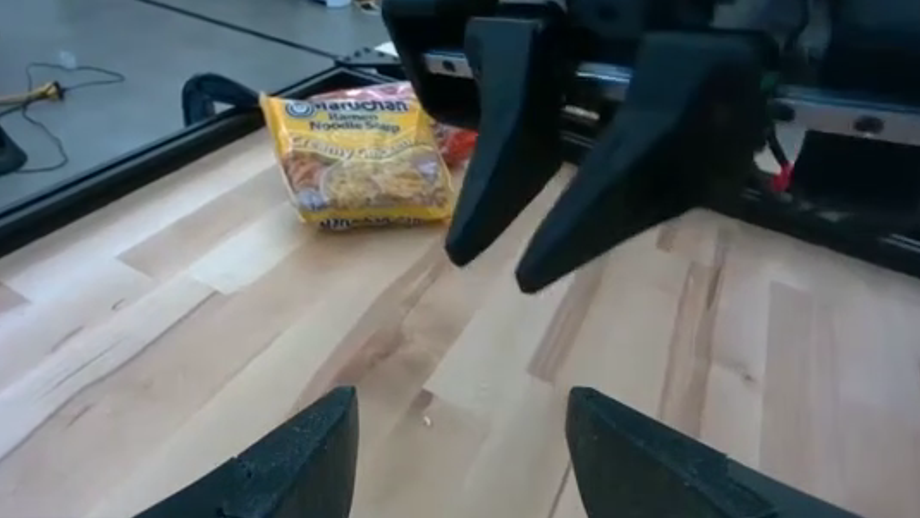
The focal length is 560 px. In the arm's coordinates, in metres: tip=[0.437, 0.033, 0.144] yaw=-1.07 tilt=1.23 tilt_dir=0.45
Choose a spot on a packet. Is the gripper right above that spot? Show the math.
Packet: pixel (361, 160)
Going straight down, the gripper lands: below the image
Gap right in the image ≈ -0.037 m
Gap up in the image ≈ 0.307 m
Image right, in the arm's axes = (cos(yaw), sin(yaw)) = (cos(-1.07), sin(-1.07)) = (0.480, -0.877)
Image up, in the arm's axes = (-sin(yaw), cos(yaw)) = (0.877, 0.480)
Move = gap right × image right + gap up × image up = -0.037 × (0.480, -0.877) + 0.307 × (0.877, 0.480) = (0.251, 0.180) m
New position = tip + move = (0.437, 0.033) + (0.251, 0.180) = (0.688, 0.213) m
Distance to move = √(0.251² + 0.180²) = 0.309 m
Lined up (within 0.02 m)? 0.309 ≥ 0.02, so no
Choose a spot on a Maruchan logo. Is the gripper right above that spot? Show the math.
Maruchan logo: pixel (300, 109)
Going straight down, the gripper lands: below the image
Gap right in the image ≈ -0.087 m
Gap up in the image ≈ 0.342 m
Image right, in the arm's axes = (cos(yaw), sin(yaw)) = (cos(-1.07), sin(-1.07)) = (0.480, -0.877)
Image up, in the arm's axes = (-sin(yaw), cos(yaw)) = (0.877, 0.480)
Move = gap right × image right + gap up × image up = -0.087 × (0.480, -0.877) + 0.342 × (0.877, 0.480) = (0.258, 0.240) m
New position = tip + move = (0.437, 0.033) + (0.258, 0.240) = (0.695, 0.273) m
Distance to move = √(0.258² + 0.240²) = 0.352 m
Lined up (within 0.02 m)? 0.352 ≥ 0.02, so no
